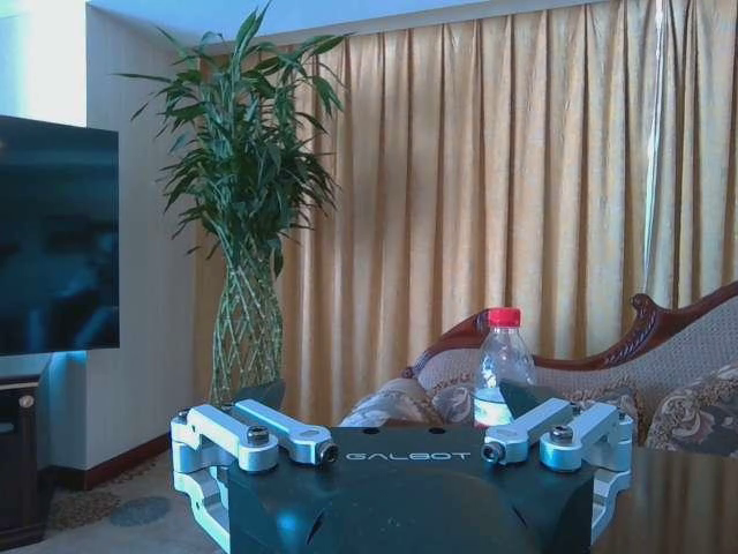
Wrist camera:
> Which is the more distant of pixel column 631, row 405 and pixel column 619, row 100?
pixel column 619, row 100
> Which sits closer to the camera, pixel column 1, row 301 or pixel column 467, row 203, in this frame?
pixel column 1, row 301
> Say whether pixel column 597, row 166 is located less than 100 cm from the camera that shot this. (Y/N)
N
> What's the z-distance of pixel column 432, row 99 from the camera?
roughly 243 cm
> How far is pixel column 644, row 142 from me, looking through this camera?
roughly 213 cm
